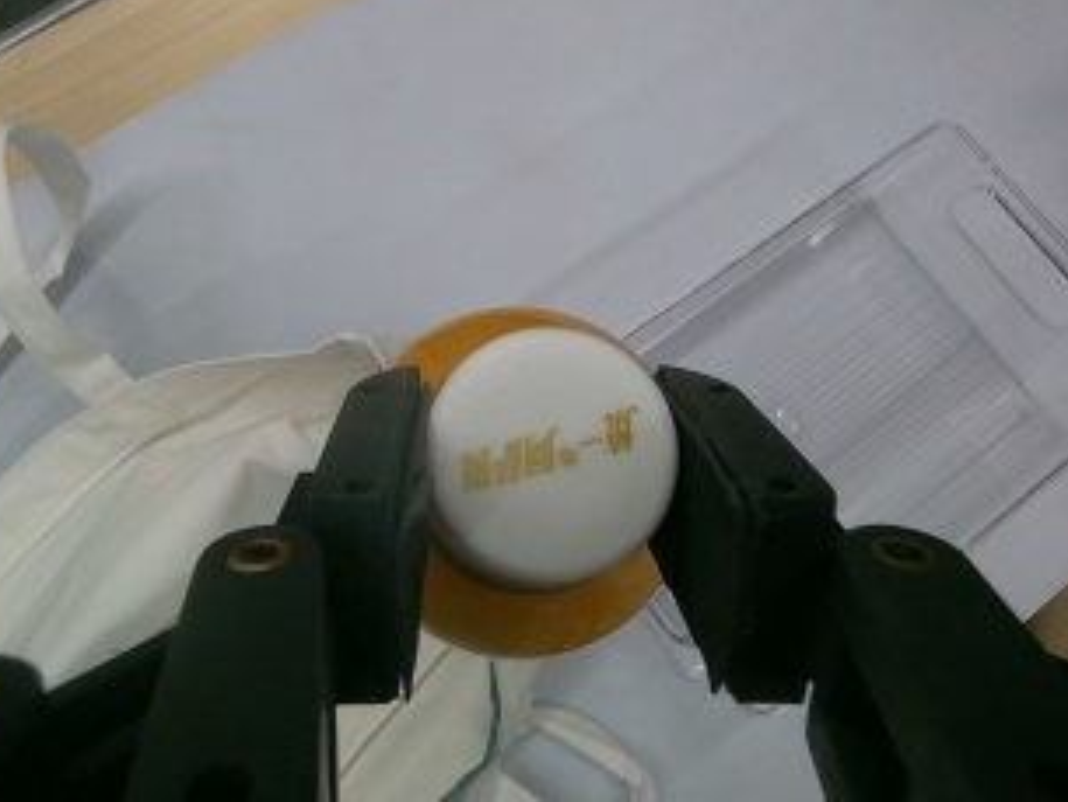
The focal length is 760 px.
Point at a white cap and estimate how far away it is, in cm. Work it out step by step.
Pixel: (551, 418)
Endpoints: (553, 330), (553, 586)
Apparent size = 586 - 330 = 256 px
Actual size: about 3.0 cm
Distance = focal length * actual size / apparent size = 760 * 3.0 / 256 = 8.9 cm
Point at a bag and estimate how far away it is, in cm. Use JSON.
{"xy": [50, 583], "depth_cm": 31.7}
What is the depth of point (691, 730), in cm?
36.7
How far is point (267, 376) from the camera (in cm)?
33.3
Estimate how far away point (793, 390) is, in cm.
40.6
